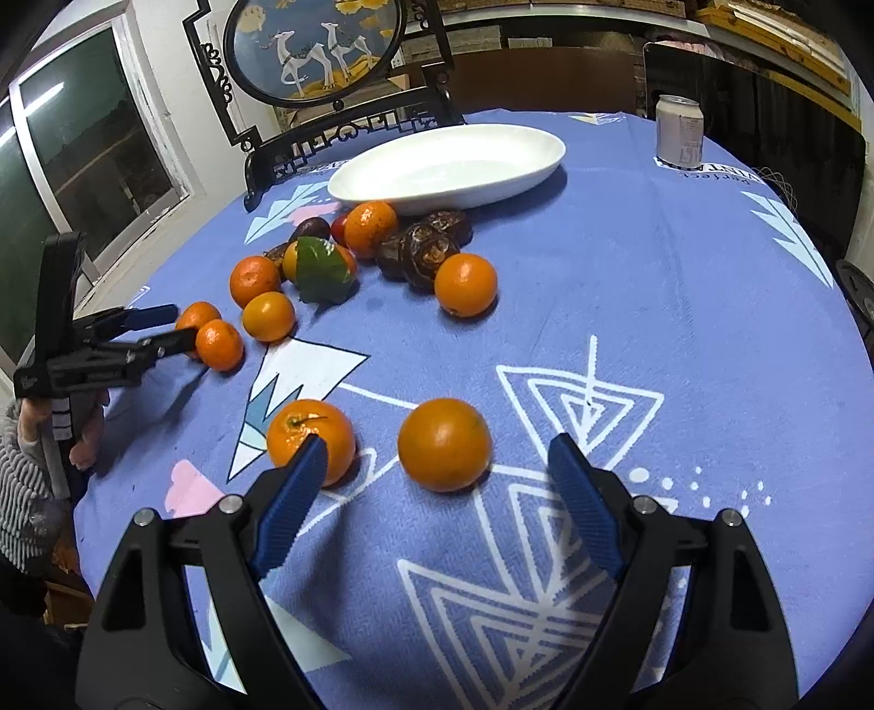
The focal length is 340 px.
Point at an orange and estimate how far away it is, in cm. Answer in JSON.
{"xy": [444, 444], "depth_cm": 11.4}
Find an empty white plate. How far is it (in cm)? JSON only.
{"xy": [448, 163], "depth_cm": 36.5}
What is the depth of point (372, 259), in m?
0.260
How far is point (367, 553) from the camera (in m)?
0.117
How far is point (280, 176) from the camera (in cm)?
50.9
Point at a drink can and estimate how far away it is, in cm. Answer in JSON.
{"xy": [679, 130], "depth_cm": 25.3}
